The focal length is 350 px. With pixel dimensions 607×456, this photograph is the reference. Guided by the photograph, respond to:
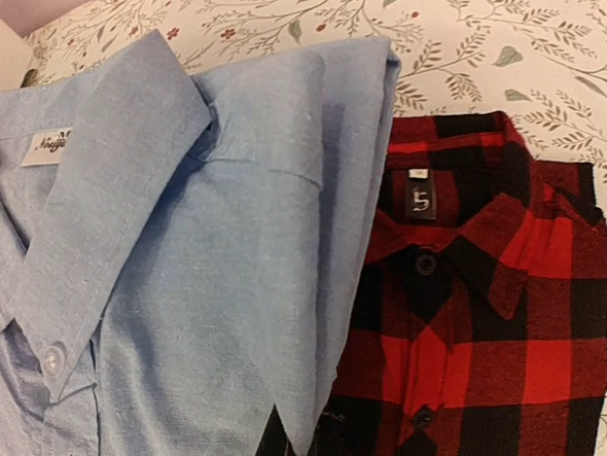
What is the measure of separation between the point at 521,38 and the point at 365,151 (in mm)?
251

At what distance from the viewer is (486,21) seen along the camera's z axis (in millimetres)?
242

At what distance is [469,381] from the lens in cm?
16.3

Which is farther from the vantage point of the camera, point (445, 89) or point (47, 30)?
point (47, 30)

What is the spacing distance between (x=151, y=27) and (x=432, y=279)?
390mm

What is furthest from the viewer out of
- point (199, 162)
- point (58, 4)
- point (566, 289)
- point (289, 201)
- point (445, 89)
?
point (58, 4)

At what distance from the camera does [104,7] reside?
37.9 centimetres

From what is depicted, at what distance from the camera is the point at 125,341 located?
0.452 ft

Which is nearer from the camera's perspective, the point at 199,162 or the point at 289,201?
the point at 289,201

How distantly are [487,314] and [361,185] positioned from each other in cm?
12.1

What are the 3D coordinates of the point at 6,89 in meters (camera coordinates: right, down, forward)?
(-0.413, -0.196, 0.340)

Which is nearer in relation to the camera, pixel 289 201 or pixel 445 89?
pixel 289 201

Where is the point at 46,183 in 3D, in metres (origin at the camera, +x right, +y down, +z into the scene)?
(-0.153, -0.027, 0.170)

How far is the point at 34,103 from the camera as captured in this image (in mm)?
184

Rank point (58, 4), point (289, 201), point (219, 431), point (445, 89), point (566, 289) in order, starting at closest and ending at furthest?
point (289, 201)
point (219, 431)
point (566, 289)
point (445, 89)
point (58, 4)

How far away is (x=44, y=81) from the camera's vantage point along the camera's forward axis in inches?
14.90

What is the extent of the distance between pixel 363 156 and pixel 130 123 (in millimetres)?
103

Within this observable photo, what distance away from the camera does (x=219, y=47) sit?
0.299 metres

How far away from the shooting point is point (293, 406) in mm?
80

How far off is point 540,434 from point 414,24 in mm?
317

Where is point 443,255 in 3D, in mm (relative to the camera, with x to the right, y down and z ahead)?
(75, 15, 177)

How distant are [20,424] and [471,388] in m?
0.289

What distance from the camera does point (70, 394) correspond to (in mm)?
155
